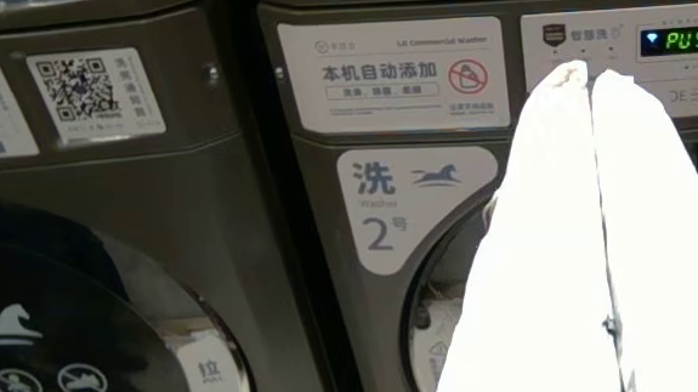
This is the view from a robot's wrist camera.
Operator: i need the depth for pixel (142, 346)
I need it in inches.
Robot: 37.7 inches
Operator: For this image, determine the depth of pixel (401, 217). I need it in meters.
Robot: 0.770 meters
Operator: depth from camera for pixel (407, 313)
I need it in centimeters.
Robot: 85.1 centimeters
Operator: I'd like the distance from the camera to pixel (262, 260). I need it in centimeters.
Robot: 87.2 centimeters
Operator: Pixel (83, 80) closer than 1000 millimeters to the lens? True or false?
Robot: True
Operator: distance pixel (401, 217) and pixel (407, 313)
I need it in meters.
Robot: 0.131 meters
